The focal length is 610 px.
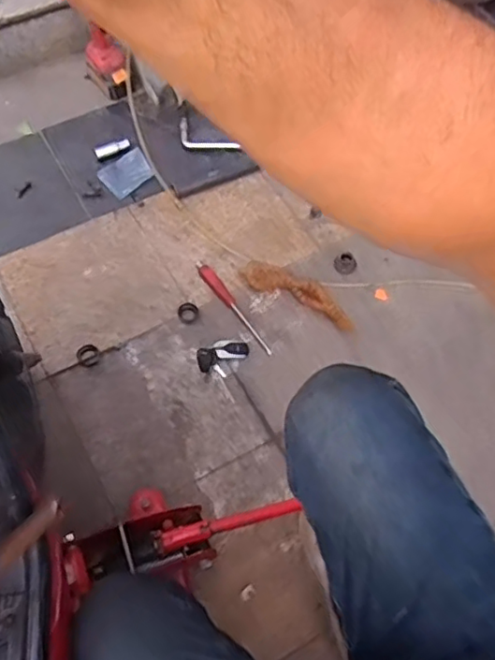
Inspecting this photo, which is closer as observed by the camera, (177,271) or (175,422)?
(175,422)

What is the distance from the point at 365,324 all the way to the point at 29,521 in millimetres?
753

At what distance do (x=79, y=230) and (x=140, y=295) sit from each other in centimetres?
20.7

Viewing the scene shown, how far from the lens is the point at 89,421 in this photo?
1.061 m

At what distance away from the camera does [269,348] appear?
115.2cm

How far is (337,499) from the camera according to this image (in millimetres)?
563

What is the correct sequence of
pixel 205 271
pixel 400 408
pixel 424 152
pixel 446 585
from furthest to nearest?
pixel 205 271 → pixel 400 408 → pixel 446 585 → pixel 424 152

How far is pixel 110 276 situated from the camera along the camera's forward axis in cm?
121.8

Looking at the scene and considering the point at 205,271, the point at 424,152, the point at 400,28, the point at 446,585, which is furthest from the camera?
the point at 205,271

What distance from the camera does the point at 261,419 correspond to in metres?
1.095

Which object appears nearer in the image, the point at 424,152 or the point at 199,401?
the point at 424,152

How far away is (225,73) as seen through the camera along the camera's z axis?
7.95 inches

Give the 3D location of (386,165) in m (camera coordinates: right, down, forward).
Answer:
(0.052, -0.061, 0.236)

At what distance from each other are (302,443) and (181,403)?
0.545m

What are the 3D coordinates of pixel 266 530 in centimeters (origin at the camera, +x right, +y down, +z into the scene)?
(3.0, 32.8, 98.9)

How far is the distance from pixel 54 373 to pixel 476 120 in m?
0.980

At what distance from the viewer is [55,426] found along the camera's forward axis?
1.051 m

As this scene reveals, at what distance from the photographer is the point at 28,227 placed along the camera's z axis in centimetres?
130.2

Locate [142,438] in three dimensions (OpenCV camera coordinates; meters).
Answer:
(-0.184, 0.191, 1.056)

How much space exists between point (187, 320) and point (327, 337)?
0.270 metres

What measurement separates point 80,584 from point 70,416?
1.068ft

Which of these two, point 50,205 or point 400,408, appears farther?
point 50,205

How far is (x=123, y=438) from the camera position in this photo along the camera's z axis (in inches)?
41.52
